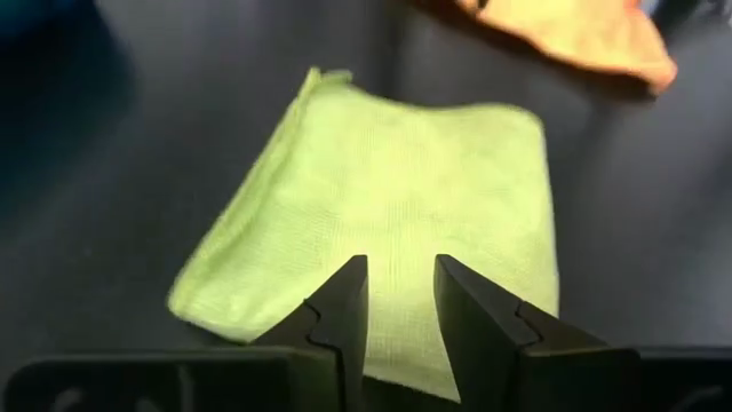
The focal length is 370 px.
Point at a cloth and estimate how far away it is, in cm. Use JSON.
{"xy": [390, 181], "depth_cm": 20.3}
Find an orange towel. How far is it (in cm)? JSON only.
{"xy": [598, 33], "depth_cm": 32.0}
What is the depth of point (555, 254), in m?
0.20
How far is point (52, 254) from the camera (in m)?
0.16
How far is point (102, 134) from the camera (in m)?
0.21
